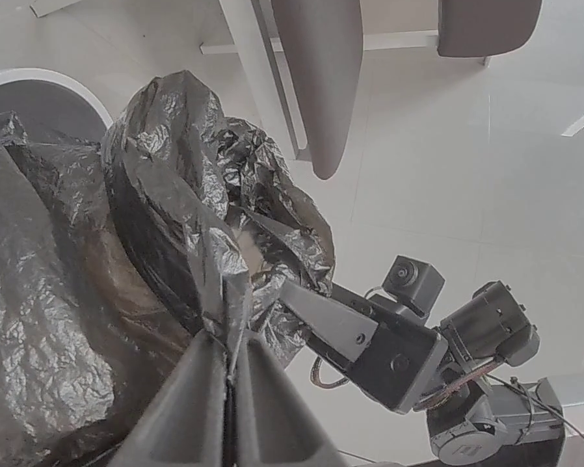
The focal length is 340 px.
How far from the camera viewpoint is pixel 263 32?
1.085ft

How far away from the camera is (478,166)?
0.98 meters

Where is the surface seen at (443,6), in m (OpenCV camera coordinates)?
(0.312, -0.410, 0.532)

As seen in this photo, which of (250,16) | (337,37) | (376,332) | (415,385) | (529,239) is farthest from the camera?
(529,239)

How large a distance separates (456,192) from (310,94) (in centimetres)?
79.9

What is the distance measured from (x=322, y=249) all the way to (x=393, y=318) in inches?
2.42

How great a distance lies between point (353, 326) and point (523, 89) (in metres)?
1.16

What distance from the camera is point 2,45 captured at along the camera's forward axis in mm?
328

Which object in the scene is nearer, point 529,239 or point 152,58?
point 152,58

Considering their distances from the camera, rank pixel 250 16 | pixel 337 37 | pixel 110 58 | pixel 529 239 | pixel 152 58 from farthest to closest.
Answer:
pixel 529 239 > pixel 152 58 > pixel 110 58 > pixel 337 37 > pixel 250 16

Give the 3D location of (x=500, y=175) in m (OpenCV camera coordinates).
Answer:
(0.642, -0.149, 0.962)

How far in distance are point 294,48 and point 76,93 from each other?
0.760 feet

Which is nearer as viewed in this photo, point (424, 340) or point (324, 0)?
point (424, 340)

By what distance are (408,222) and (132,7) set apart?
0.95m

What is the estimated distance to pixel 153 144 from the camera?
0.12 metres

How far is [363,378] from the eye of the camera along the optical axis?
201 mm

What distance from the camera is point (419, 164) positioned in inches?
40.72

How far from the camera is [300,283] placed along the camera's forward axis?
18.8cm

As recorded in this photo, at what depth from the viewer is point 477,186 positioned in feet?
3.22

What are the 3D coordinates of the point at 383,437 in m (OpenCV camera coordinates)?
(0.283, 0.604, 0.955)

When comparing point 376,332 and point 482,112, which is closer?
point 376,332

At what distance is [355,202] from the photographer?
3.566 ft

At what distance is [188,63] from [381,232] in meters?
0.75
